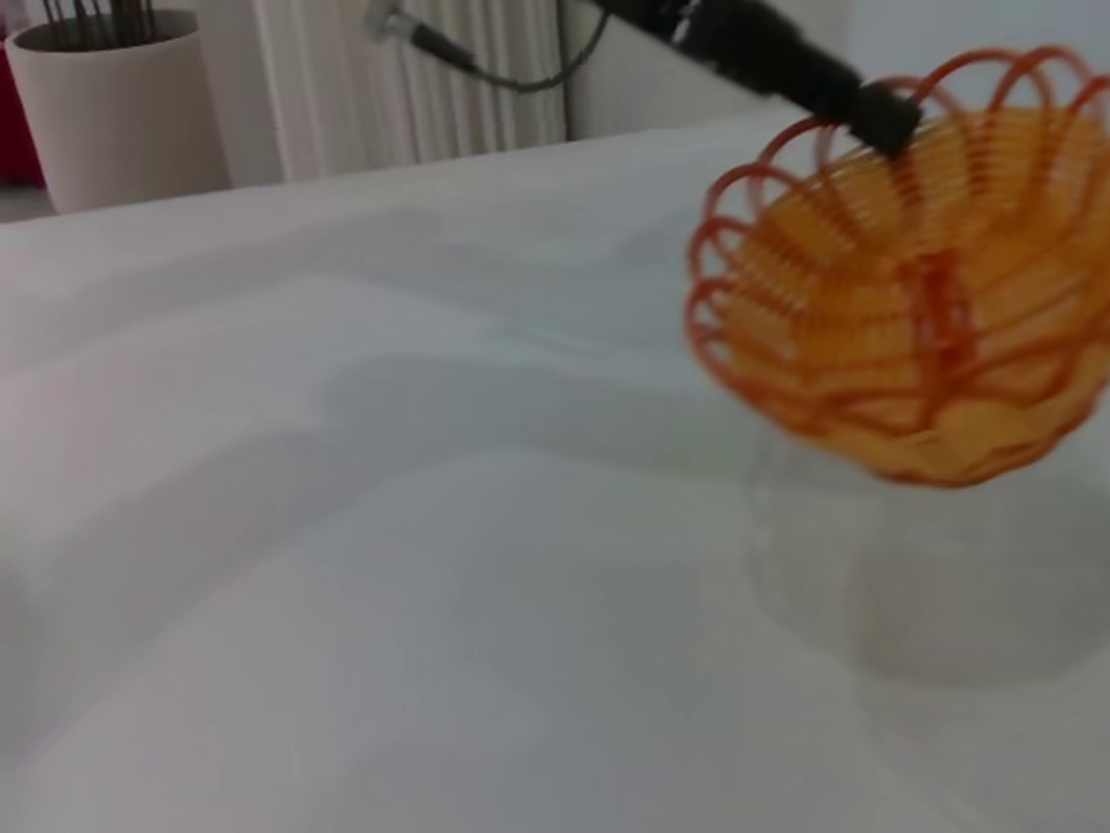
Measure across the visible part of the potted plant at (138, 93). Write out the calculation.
Physical size ≈ 25.6 cm
Edges: (27, 116), (207, 79)
Size in the image = sqrt((207 - 27)^2 + (116 - 79)^2) = 184 px
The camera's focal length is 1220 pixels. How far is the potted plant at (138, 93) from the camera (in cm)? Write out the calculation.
Depth = focal length * physical size / size in the image = 1220 * 25.6 / 184 = 169.7 cm
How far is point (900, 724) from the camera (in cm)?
33.3
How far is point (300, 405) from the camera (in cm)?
50.0
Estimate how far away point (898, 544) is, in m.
0.405
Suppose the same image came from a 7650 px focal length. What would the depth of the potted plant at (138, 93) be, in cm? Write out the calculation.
Depth = focal length * physical size / size in the image = 7650 * 25.6 / 184 = 1064.3 cm
